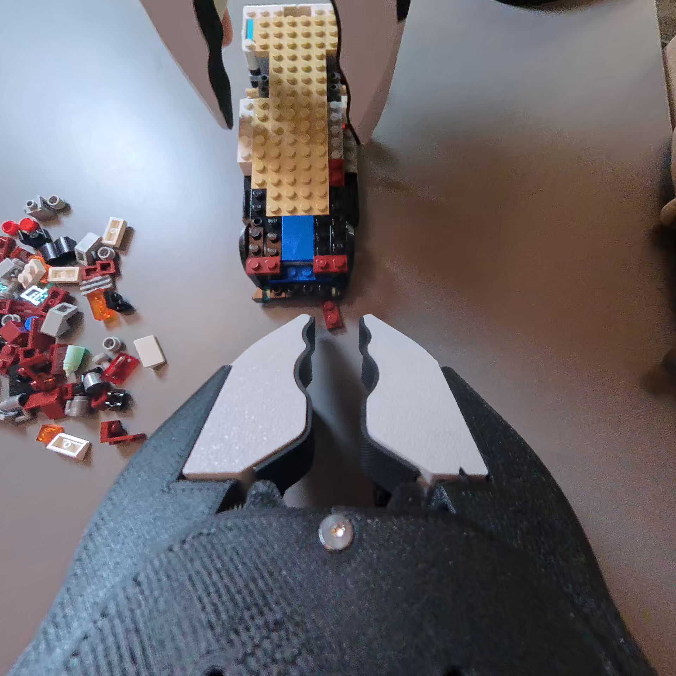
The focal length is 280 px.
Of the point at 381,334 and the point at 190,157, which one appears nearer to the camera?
the point at 381,334

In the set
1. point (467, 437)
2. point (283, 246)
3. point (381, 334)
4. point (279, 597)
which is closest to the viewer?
point (279, 597)

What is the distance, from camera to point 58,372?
0.15 meters

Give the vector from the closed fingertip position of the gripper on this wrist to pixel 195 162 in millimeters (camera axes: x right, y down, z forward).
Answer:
(-86, -98, 28)

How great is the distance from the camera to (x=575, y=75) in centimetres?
18.1

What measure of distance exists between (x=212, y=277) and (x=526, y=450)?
0.16m

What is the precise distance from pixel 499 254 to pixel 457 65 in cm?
13.2

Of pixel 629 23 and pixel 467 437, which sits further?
pixel 629 23

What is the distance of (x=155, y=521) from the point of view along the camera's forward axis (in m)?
0.05

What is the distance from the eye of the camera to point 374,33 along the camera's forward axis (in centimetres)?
10.6

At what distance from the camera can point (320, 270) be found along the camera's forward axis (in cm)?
13.4

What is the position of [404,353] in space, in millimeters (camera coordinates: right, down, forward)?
(24, 6, 102)

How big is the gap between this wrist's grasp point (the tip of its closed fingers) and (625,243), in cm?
16.9

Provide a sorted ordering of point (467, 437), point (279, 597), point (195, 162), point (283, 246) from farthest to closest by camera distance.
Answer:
point (195, 162), point (283, 246), point (467, 437), point (279, 597)

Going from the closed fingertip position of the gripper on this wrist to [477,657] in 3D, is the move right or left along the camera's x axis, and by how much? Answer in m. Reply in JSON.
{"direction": "right", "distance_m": 0.019}

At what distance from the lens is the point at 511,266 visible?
159 mm

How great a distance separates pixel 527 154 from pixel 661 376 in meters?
0.14

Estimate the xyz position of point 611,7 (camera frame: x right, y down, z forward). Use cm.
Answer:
(18.3, -22.1, 19.0)

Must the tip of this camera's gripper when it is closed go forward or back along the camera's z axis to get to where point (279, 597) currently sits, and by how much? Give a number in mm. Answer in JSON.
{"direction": "back", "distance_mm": 102}

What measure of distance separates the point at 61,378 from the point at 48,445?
33mm

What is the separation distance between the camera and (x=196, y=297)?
15.7 centimetres

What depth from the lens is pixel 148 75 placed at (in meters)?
0.18

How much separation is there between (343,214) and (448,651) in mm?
149

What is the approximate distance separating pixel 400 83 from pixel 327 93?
0.06 metres

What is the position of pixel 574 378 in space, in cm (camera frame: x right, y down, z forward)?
(12.2, 2.1, 14.7)

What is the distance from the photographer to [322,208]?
0.463ft

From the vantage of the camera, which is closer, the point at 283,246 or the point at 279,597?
the point at 279,597
